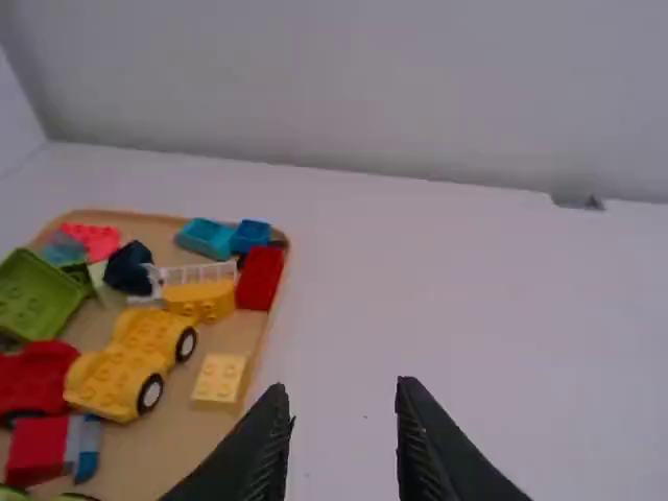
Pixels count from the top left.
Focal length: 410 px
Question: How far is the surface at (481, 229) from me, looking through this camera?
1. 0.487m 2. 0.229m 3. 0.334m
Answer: 1

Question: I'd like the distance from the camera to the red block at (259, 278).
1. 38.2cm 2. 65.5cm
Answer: 1

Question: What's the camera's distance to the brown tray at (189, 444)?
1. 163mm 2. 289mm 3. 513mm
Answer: 2

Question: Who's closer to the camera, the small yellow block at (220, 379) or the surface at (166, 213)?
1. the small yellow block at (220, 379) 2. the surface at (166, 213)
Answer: 1

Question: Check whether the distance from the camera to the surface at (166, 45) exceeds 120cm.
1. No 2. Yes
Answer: 1

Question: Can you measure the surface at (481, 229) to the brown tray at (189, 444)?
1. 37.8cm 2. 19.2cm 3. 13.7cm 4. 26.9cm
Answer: 1

